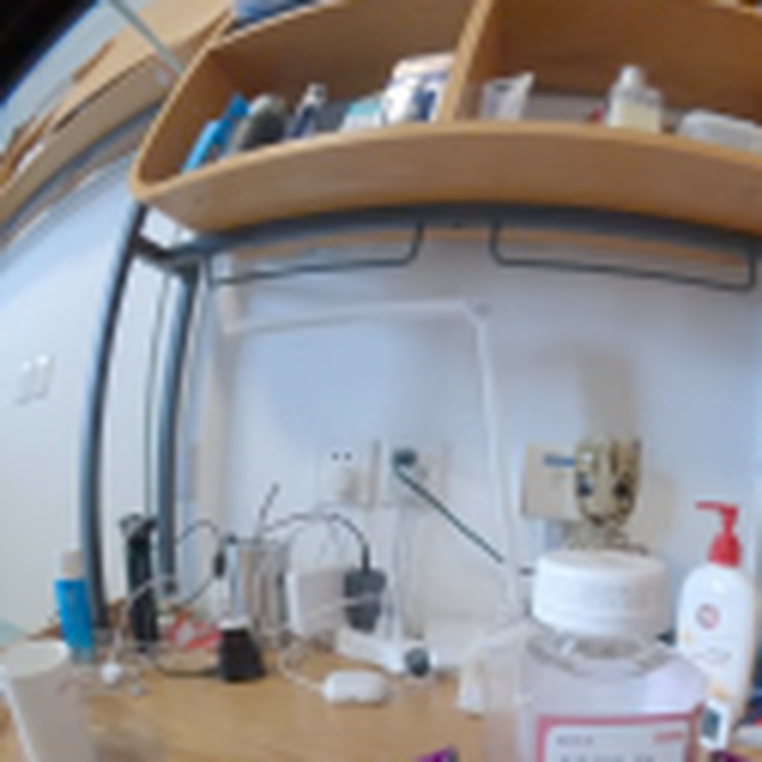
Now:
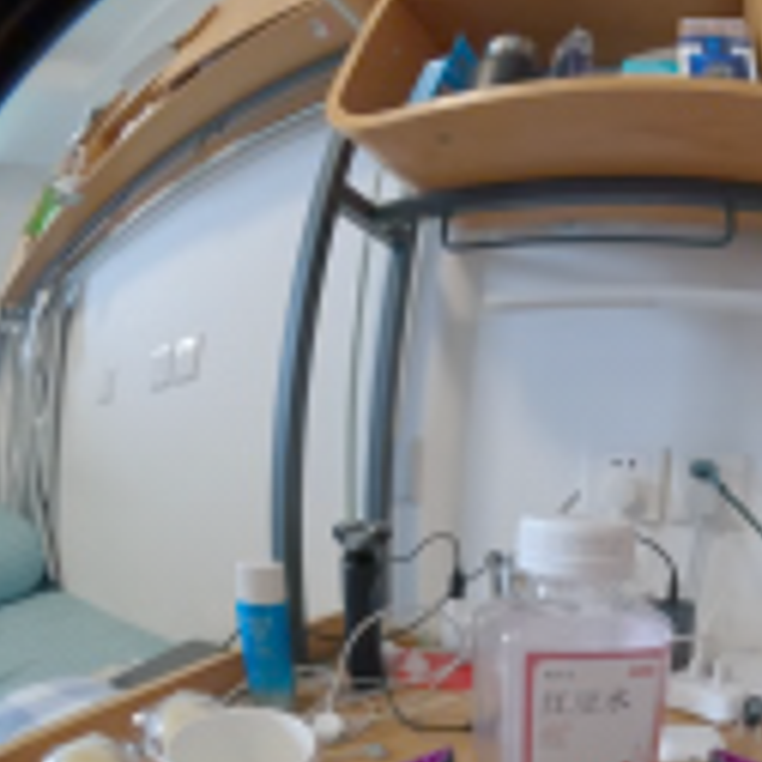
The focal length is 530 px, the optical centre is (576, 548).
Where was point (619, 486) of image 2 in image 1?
[337, 476]
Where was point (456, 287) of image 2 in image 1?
[228, 311]
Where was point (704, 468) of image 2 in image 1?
[406, 456]
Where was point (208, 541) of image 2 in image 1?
[54, 539]
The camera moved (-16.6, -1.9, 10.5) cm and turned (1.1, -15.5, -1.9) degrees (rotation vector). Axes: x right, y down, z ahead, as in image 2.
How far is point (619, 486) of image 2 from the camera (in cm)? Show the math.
Same point in image 1: (337, 476)
Lens distortion: too large to triangulate
Estimated depth ≈ 55.2 cm
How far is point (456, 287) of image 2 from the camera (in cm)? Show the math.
Same point in image 1: (228, 311)
Lens distortion: too large to triangulate
Estimated depth ≈ 57.6 cm
